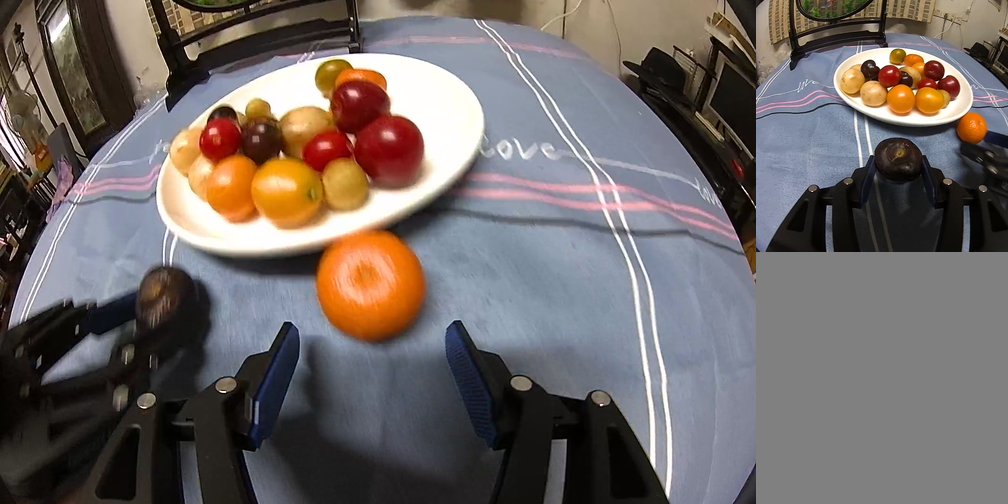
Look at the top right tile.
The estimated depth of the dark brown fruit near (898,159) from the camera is 4.1 inches.
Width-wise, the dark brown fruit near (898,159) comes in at 1.7 inches.
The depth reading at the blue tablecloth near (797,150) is 4.8 inches.
